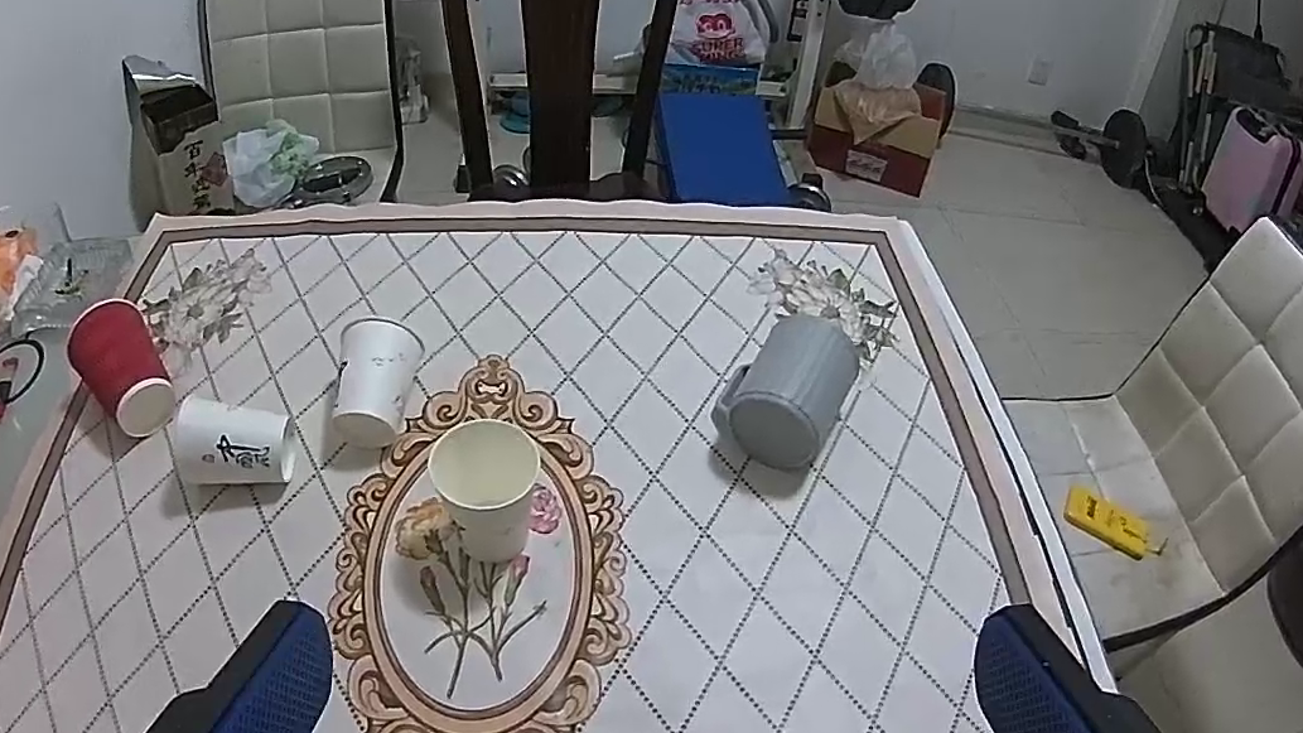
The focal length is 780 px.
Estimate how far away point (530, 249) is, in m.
0.794
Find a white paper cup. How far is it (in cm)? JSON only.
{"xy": [484, 461], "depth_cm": 50.5}
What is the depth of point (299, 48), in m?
1.323
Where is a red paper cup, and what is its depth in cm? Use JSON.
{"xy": [114, 352], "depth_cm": 56.0}
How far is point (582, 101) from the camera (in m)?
1.360
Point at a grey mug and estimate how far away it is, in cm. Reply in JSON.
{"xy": [780, 403], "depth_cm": 57.8}
